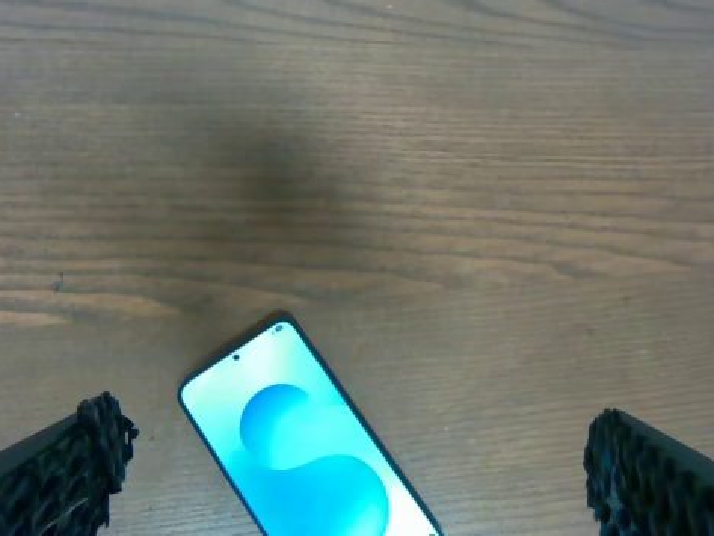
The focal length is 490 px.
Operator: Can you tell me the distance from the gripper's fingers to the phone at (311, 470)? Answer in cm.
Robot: 18.3 cm.
